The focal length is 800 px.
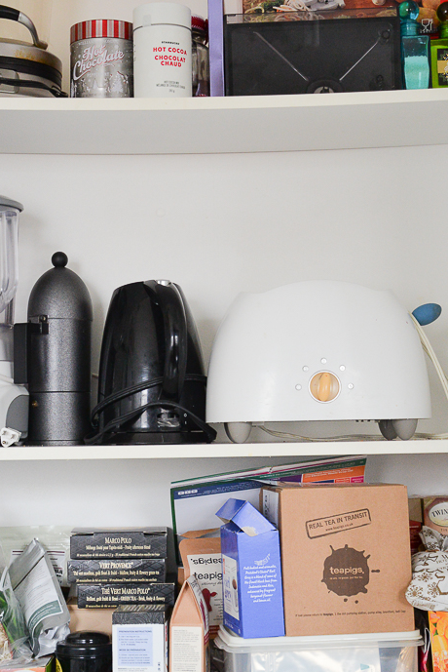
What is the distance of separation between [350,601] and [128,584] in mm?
326

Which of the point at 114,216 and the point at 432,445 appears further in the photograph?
the point at 114,216

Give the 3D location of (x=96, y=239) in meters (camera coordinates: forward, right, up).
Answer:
(1.36, -0.22, 0.16)

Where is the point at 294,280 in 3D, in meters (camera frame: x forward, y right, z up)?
(1.38, 0.12, 0.09)

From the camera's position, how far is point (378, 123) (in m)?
1.25

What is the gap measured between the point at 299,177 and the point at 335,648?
0.75 metres

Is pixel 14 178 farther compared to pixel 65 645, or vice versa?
pixel 14 178

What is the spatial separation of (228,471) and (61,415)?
1.06 ft

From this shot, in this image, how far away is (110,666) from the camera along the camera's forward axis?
3.68 ft

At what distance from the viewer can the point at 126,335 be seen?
1.19 meters

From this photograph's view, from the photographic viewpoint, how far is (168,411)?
117cm

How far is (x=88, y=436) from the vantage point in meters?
1.20

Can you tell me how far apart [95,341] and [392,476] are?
55 centimetres

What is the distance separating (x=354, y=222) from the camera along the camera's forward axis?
138cm

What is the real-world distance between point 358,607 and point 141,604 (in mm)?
315

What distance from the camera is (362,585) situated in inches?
44.1

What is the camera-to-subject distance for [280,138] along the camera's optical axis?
4.27 ft

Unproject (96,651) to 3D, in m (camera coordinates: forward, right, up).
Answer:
(1.10, -0.18, -0.44)

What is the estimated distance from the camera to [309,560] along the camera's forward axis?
111 cm

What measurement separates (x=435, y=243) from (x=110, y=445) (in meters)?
0.65
